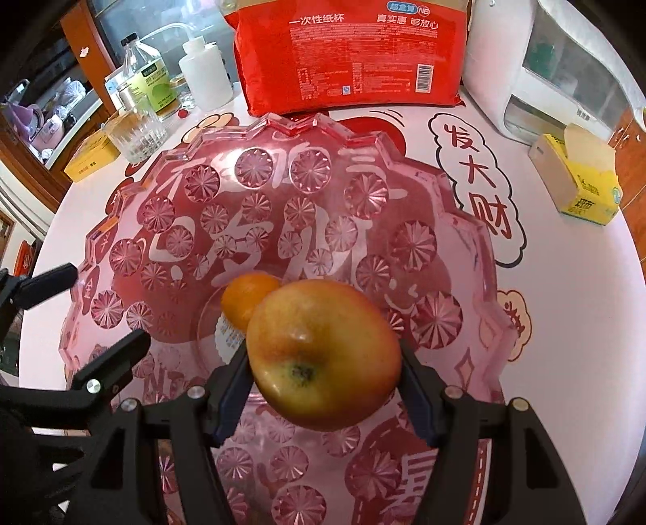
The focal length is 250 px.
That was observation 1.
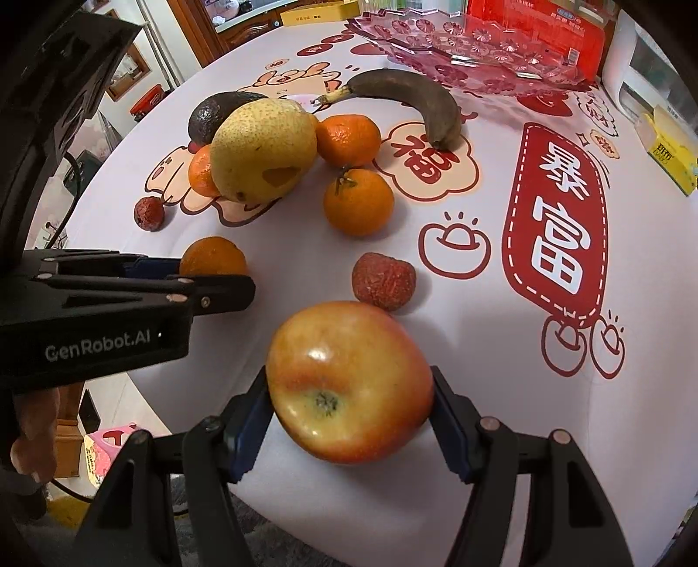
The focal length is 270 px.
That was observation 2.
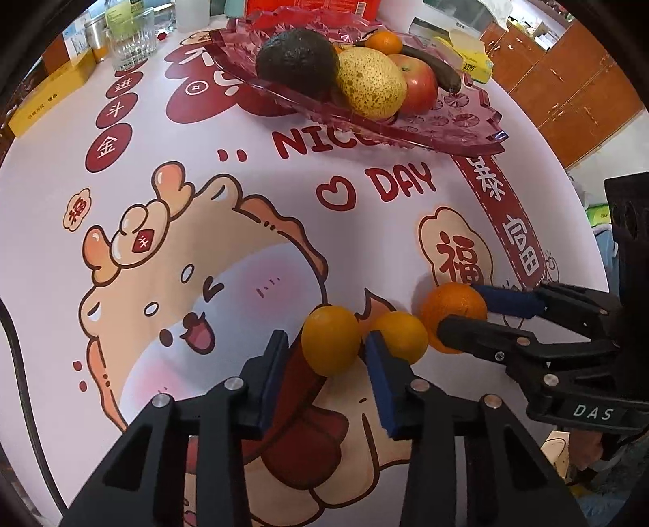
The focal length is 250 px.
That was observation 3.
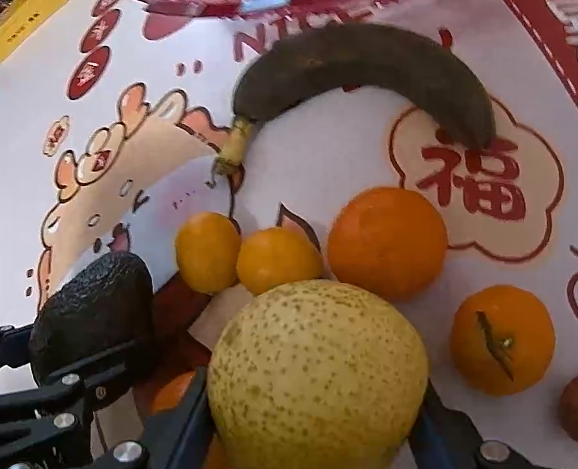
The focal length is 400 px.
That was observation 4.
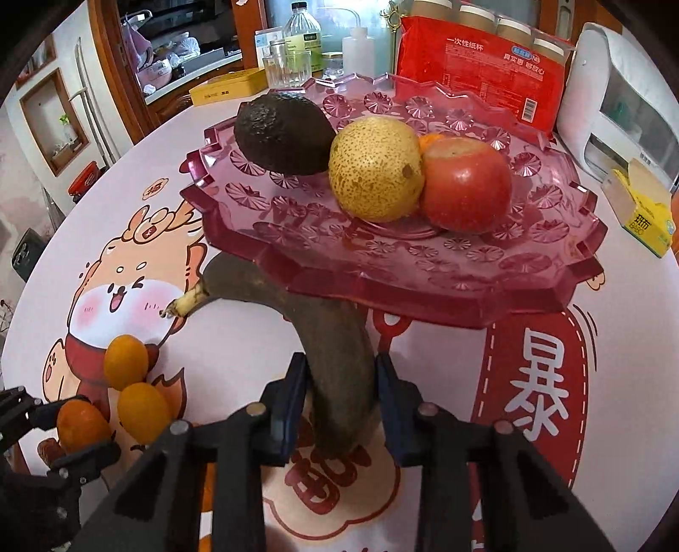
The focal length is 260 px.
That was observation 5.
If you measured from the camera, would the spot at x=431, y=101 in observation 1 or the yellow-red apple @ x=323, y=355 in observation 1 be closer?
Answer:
The yellow-red apple @ x=323, y=355 in observation 1
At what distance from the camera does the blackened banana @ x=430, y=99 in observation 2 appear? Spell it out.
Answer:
Sixteen centimetres
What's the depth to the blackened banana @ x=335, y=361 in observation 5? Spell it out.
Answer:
Ten centimetres
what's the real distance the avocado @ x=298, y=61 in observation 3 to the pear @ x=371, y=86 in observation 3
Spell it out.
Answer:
Six centimetres
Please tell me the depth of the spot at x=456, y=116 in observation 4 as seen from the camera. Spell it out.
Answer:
Sixteen centimetres
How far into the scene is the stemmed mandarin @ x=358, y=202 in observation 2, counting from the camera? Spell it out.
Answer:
Thirteen centimetres
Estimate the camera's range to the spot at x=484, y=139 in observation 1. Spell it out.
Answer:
Twenty-three centimetres
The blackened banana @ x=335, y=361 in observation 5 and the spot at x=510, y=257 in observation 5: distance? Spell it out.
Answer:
Eleven centimetres
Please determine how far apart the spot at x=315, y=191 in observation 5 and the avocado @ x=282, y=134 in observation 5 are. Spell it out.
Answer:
Six centimetres
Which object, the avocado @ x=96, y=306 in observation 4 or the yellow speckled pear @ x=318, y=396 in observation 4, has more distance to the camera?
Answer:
The avocado
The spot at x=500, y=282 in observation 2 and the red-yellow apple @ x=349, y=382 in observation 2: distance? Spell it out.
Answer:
Eleven centimetres
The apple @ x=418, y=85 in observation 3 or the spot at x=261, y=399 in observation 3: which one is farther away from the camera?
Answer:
The apple @ x=418, y=85 in observation 3
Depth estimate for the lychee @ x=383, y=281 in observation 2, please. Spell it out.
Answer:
Twelve centimetres
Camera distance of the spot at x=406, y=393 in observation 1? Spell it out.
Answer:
Eight centimetres
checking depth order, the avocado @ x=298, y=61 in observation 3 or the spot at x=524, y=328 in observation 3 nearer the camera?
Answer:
The avocado @ x=298, y=61 in observation 3
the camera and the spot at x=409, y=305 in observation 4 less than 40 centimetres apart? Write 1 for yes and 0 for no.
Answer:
1
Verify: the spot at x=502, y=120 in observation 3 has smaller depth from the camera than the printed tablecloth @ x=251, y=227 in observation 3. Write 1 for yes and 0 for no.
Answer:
0
